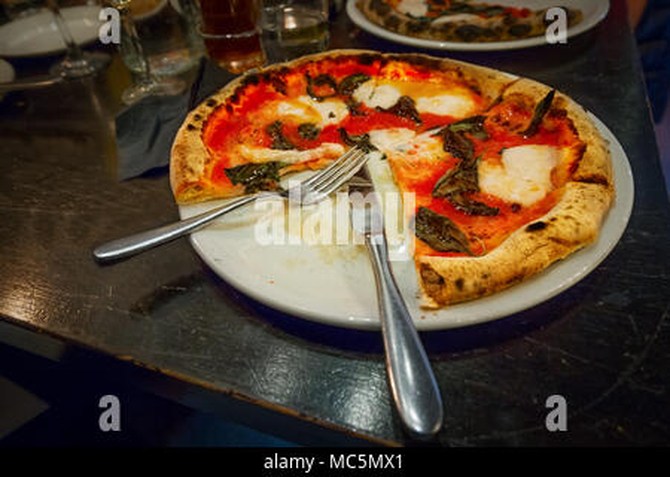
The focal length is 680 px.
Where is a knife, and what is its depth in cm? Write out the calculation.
Pixel: (396, 322)
Endpoints: (361, 170), (426, 436)
Size in the image = sqrt((426 - 361)**2 + (436 - 170)**2) = 274 px
True size ~ 14.1 cm
Distance from the camera = focal length * true size / size in the image = 680 * 14.1 / 274 = 35.0 cm
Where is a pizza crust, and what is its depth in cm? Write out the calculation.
Pixel: (441, 269)
Endpoints: (176, 137), (605, 215)
Size in the image = sqrt((605 - 176)**2 + (215 - 137)**2) = 436 px
True size ~ 27.4 cm
Distance from the camera = focal length * true size / size in the image = 680 * 27.4 / 436 = 42.7 cm
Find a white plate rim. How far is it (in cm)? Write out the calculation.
Pixel: (492, 301)
Endpoints: (250, 297), (621, 234)
Size in the image = sqrt((621 - 250)**2 + (297 - 234)**2) = 376 px
True size ~ 23.9 cm
Distance from the camera = focal length * true size / size in the image = 680 * 23.9 / 376 = 43.2 cm
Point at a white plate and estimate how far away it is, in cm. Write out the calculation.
Pixel: (353, 280)
Endpoints: (224, 276), (617, 240)
Size in the image = sqrt((617 - 224)**2 + (276 - 240)**2) = 395 px
True size ~ 24.8 cm
Distance from the camera = focal length * true size / size in the image = 680 * 24.8 / 395 = 42.7 cm
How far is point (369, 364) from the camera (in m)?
0.40
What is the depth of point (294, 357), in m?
0.41
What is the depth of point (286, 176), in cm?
54.6
